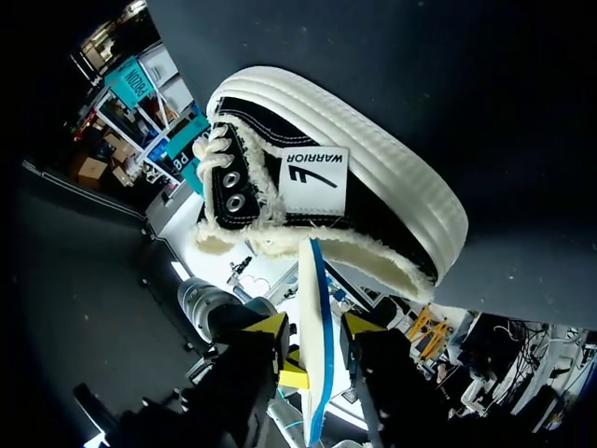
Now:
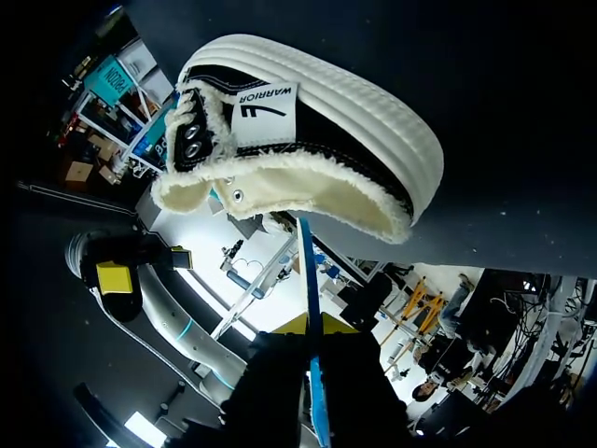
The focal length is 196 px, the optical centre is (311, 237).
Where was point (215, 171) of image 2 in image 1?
[264, 235]
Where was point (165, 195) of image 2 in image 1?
[201, 241]
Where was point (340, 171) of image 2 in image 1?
[384, 251]
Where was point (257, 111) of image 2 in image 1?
[307, 177]
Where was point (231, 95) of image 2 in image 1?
[274, 146]
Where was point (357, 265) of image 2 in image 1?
[364, 290]
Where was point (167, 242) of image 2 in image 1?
[175, 250]
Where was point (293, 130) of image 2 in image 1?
[343, 203]
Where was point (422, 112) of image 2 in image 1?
[457, 190]
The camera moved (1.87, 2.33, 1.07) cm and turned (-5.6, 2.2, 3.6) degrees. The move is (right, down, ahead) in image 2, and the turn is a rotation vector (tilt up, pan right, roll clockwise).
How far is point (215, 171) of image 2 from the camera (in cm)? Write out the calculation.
In image 1: (264, 235)
Lens distortion: too large to triangulate
Depth ≈ 8.2 cm
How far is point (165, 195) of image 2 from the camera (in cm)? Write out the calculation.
In image 1: (201, 241)
Lens distortion: too large to triangulate
Depth ≈ 9.8 cm
